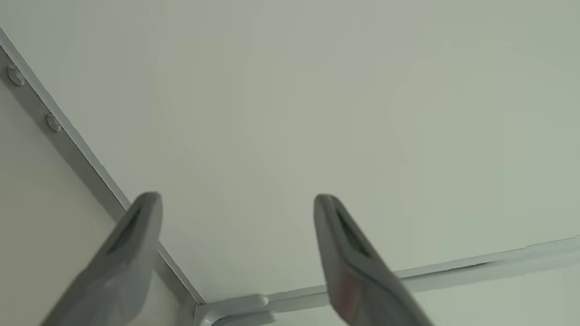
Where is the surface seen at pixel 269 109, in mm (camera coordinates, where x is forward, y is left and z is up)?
(629, 34, 89)

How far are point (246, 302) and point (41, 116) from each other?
622mm

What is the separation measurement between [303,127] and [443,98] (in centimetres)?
21.3

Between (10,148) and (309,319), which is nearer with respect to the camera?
(10,148)

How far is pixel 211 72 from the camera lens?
587 mm

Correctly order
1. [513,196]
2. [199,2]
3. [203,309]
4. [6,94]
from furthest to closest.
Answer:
[203,309]
[513,196]
[6,94]
[199,2]

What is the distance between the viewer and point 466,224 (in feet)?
2.583

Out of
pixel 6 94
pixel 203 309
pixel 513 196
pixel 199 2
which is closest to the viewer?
pixel 199 2

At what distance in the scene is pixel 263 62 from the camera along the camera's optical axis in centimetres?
58.1

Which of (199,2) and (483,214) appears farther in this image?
(483,214)

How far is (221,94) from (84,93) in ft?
0.762

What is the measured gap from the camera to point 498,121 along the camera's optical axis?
647mm

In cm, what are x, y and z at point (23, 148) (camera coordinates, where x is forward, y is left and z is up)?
(59.5, 46.0, 2.7)

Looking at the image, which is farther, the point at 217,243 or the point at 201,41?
the point at 217,243

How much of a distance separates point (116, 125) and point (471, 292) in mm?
825

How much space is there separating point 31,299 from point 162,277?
390mm

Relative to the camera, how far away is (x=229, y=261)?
841mm

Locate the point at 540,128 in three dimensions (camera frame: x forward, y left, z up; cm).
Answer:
(65.3, -38.8, 5.3)

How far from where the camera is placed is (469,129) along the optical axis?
2.152 ft

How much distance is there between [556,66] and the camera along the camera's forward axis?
1.940 feet

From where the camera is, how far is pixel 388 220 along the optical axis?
0.779m

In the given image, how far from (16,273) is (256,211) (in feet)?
1.426

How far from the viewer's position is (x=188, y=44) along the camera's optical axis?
559mm
